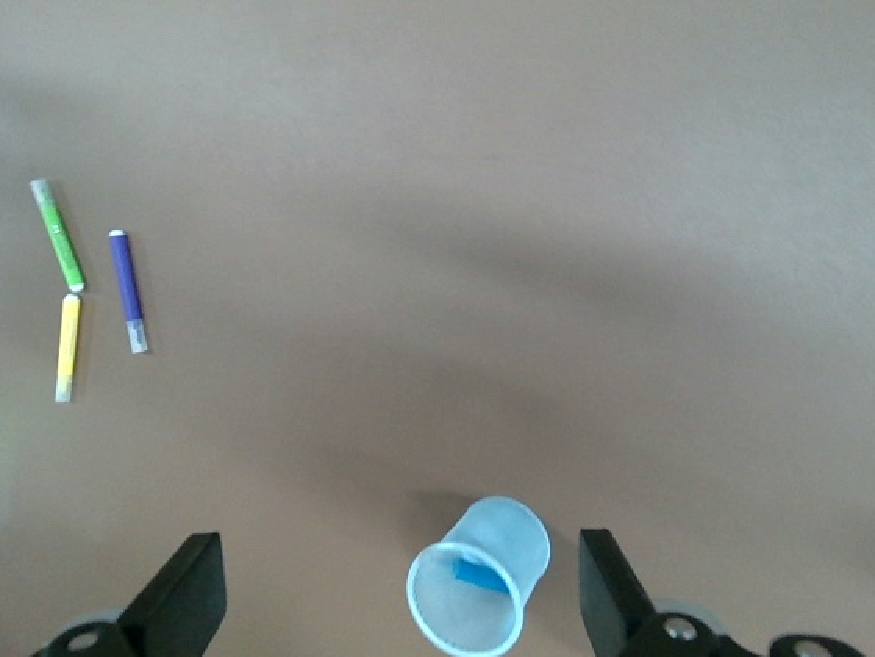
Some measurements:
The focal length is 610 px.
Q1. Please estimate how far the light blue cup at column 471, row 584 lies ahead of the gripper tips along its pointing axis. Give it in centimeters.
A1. Approximately 31.0 cm.

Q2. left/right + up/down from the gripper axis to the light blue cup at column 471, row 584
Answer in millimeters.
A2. Go 38 mm to the right and 194 mm down.

